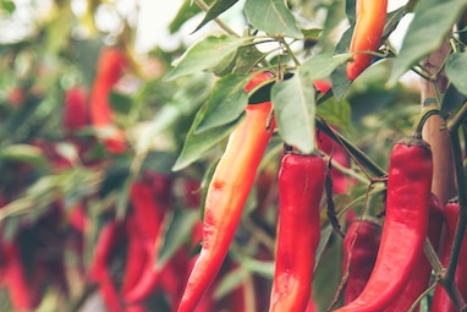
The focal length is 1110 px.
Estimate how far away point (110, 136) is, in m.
1.01
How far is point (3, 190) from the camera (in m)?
1.26
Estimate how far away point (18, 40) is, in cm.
122.7
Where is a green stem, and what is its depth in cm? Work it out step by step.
Location: (352, 149)
Opposite edges: (316, 118), (384, 175)
Size in the image = sqrt((384 - 316)^2 + (175 - 118)^2) = 89 px
Physical size ≈ 4.7 cm
Distance from the camera = focal length * physical size / size in the image = 1110 * 4.7 / 89 = 58.6 cm
